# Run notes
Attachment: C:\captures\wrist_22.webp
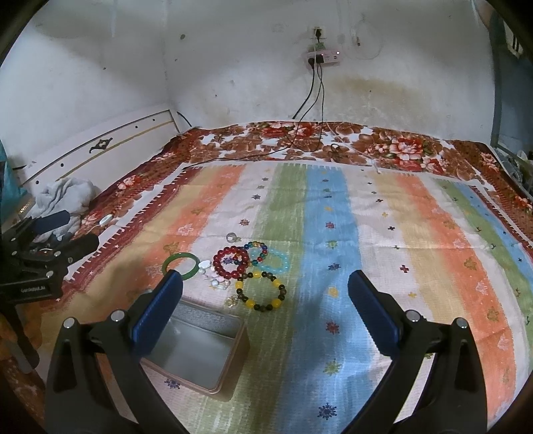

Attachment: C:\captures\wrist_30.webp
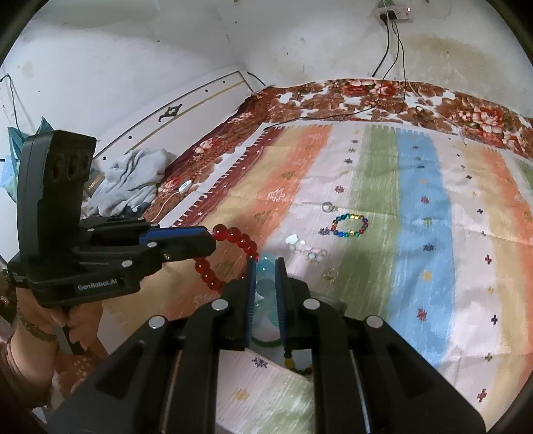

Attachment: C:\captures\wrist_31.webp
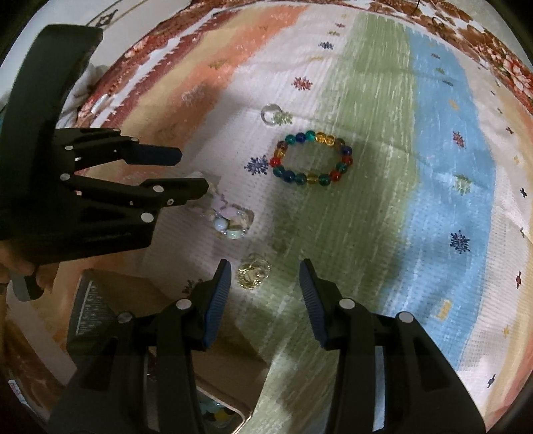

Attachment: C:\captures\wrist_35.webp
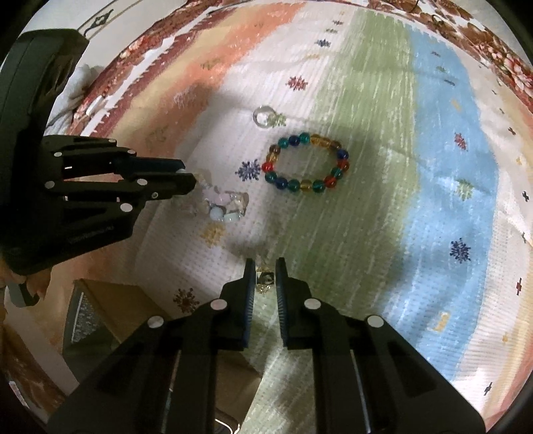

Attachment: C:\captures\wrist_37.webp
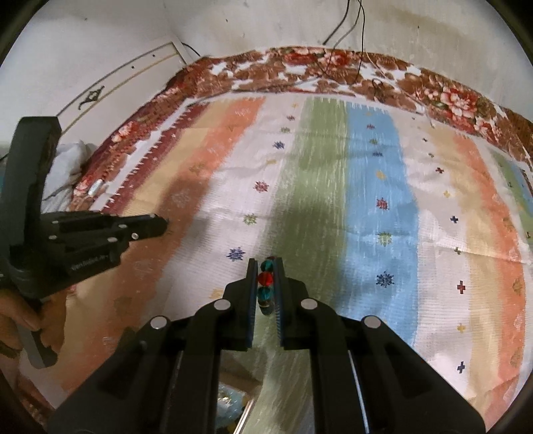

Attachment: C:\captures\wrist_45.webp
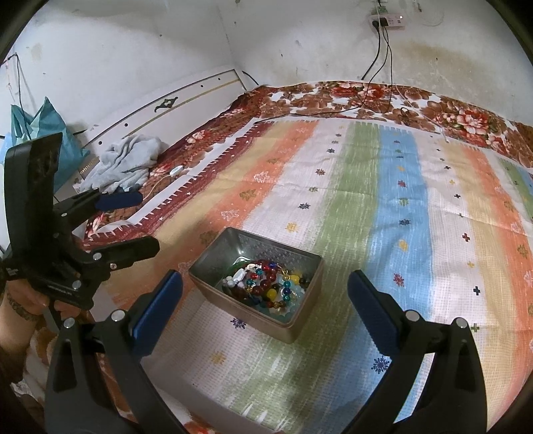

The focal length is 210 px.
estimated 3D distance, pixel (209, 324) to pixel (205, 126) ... 91.5 cm.
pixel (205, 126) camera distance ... 90.7 cm.
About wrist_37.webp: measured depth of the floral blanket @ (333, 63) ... 61.8 cm.
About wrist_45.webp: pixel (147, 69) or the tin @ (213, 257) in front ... The tin @ (213, 257).
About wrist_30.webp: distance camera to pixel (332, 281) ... 28.3 cm.
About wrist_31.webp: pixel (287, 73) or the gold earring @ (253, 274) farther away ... Pixel (287, 73).
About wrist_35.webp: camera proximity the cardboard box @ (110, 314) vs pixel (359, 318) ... The cardboard box @ (110, 314).
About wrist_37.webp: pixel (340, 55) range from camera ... 61.6 cm.
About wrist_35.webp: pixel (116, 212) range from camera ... 8.1 cm.
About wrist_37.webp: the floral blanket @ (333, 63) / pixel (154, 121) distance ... 70.9 cm.
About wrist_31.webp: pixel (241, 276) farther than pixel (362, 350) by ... 9.7 cm.
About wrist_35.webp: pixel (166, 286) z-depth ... 15.1 cm.
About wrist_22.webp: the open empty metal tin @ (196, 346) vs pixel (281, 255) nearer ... The open empty metal tin @ (196, 346).
